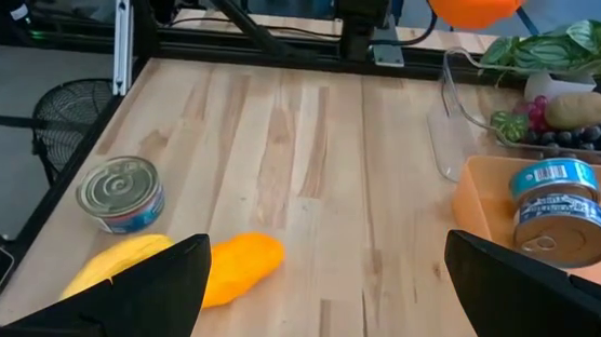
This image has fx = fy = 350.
Is the blue food can near (562,176) still farther away than 10 cm along the line the tool tip is pointing? Answer yes or no.
Answer: yes
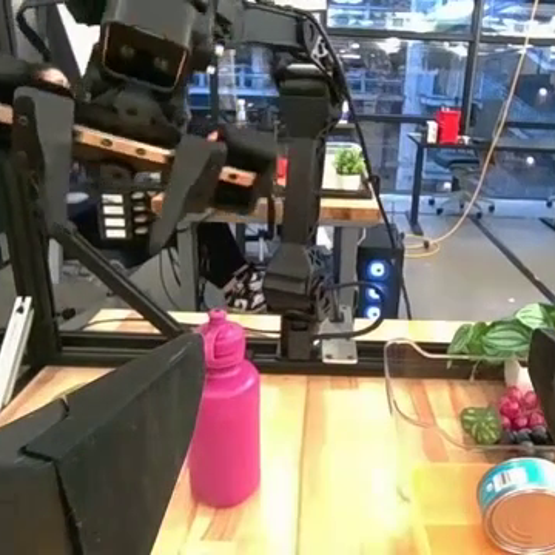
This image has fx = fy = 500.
Is the magenta bottle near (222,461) still farther away than 20 cm along the line the tool tip is pointing? Answer yes or no.
Answer: yes
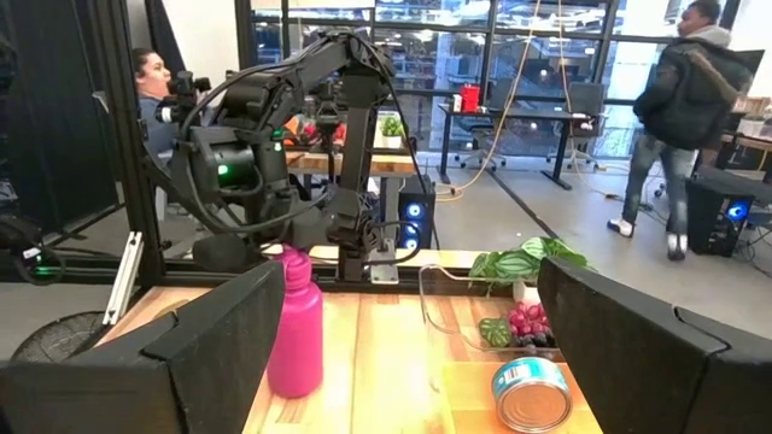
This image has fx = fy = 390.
Is the magenta bottle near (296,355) still farther away than 36 cm along the line the tool tip is pointing? Answer yes or no.
Answer: no
